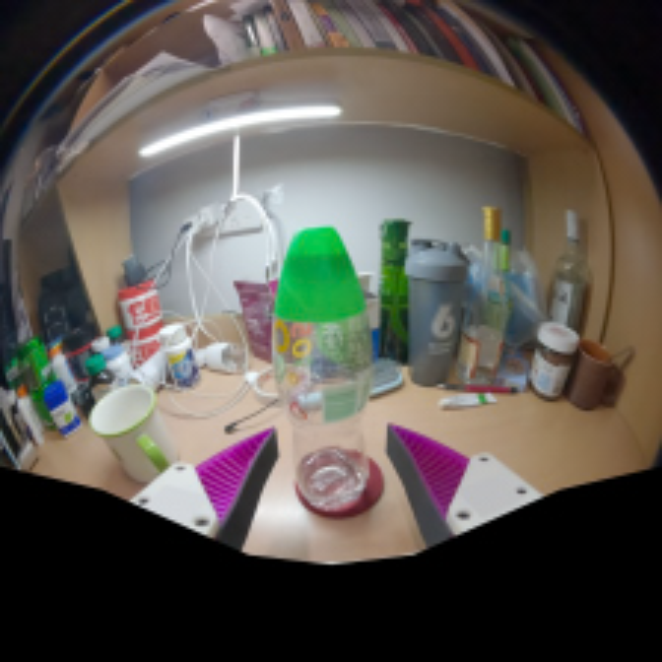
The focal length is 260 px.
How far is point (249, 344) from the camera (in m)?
0.50
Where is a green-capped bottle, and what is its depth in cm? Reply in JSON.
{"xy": [323, 353], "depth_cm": 13.8}
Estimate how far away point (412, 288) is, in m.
0.35
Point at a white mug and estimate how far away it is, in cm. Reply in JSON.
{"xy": [128, 418], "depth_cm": 23.9}
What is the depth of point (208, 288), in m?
0.63
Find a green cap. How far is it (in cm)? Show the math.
Location: (317, 282)
Edge pixels: (282, 274), (353, 274)
Size in the image = 353 - 282 = 71 px
Physical size ~ 3.9 cm
Depth = focal length * physical size / size in the image = 260 * 3.9 / 71 = 14.3 cm
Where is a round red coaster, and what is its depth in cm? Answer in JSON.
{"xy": [373, 492], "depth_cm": 21.5}
